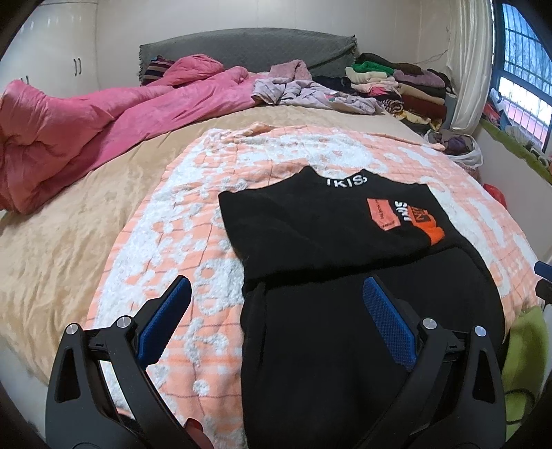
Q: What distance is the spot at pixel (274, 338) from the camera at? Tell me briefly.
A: Somewhere near 0.176 m.
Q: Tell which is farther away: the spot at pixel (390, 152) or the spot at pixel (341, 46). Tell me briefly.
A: The spot at pixel (341, 46), by depth.
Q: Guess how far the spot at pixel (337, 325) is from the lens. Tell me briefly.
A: Estimated at 0.188 m.
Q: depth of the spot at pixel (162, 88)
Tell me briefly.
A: Roughly 1.028 m from the viewpoint.
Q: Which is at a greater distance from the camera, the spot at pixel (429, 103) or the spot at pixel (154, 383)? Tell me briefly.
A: The spot at pixel (429, 103) is the more distant one.
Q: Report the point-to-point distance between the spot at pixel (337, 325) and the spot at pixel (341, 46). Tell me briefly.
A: Estimated: 2.304 m.
